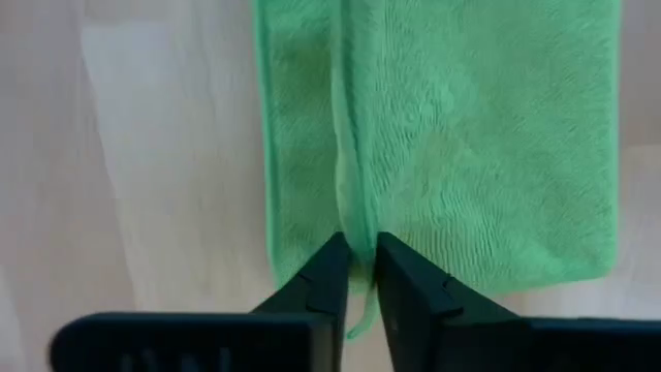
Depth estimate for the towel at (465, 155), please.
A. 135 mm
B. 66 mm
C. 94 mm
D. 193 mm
A
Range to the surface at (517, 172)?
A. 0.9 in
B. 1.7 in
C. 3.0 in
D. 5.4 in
D
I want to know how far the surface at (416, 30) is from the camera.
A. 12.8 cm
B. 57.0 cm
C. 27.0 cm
A
